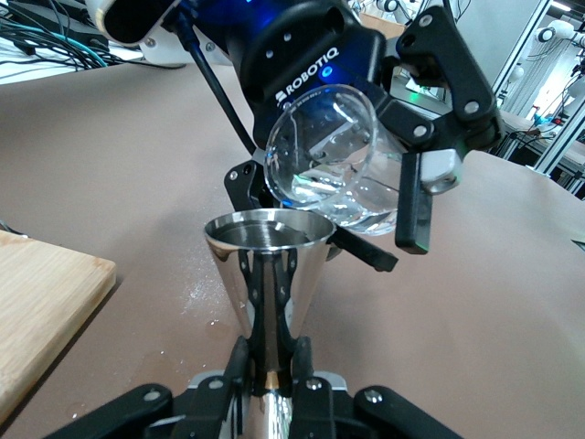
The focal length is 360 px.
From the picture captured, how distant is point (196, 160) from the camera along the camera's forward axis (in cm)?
45.3

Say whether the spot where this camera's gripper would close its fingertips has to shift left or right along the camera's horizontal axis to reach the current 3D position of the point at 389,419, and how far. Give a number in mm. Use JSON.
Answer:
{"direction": "right", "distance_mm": 37}

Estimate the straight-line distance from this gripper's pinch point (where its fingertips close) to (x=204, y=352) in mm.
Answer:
76

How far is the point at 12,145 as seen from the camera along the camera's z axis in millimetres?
352

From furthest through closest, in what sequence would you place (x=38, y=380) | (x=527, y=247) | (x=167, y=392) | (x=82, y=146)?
(x=527, y=247) → (x=82, y=146) → (x=38, y=380) → (x=167, y=392)

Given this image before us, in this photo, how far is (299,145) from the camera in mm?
173

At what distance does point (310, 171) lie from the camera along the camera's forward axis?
169 millimetres

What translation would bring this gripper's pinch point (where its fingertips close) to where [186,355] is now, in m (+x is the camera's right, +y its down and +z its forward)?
(-0.056, 0.019, 0.052)

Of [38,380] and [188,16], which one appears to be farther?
[188,16]

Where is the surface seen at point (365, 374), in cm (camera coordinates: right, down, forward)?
(4.9, 10.5, 24.6)

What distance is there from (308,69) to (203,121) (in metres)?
0.427

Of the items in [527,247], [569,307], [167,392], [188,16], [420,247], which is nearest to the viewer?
[167,392]

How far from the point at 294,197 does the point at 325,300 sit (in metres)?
0.154

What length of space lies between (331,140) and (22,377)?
0.180 metres

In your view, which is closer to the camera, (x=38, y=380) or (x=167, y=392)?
(x=167, y=392)

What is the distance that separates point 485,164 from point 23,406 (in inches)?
43.93

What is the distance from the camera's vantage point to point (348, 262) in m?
0.359

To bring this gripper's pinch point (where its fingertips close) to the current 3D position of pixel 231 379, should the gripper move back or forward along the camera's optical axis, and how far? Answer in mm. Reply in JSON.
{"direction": "back", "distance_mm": 42}

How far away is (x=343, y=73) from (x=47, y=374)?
0.222 m

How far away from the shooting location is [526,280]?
449 millimetres

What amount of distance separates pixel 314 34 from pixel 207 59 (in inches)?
3.01

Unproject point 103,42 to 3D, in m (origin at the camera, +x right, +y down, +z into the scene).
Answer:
(-0.424, -0.399, 0.775)

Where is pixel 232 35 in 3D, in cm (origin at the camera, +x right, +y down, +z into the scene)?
(-3.7, -11.1, 20.8)

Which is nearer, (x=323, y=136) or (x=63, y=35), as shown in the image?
(x=323, y=136)

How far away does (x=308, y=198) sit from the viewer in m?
0.165

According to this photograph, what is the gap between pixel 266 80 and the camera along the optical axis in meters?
0.210

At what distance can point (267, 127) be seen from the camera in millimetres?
206
